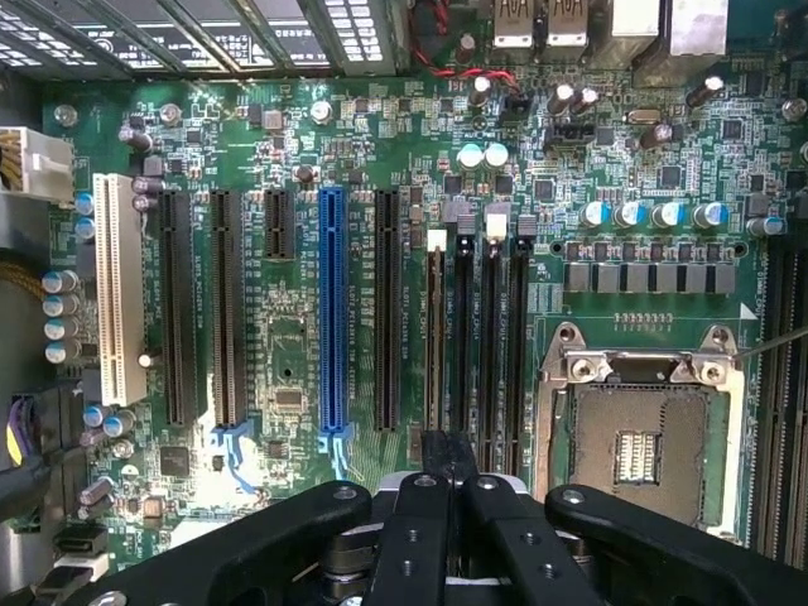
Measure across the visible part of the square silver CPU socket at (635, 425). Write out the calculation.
Real span ≈ 7.5 cm
Endpoints: (540, 423), (740, 429)
Span in the image = √((740 - 540)² + (429 - 423)²) = 200 px
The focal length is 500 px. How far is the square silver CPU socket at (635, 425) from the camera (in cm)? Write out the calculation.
Distance = focal length × real span / span in the image = 500 × 7.5 / 200 = 18.8 cm
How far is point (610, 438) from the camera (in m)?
0.187
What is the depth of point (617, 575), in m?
0.095
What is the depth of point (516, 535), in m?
0.088
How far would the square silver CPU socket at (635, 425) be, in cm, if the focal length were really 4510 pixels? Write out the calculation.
Distance = focal length × real span / span in the image = 4510 × 7.5 / 200 = 169.1 cm
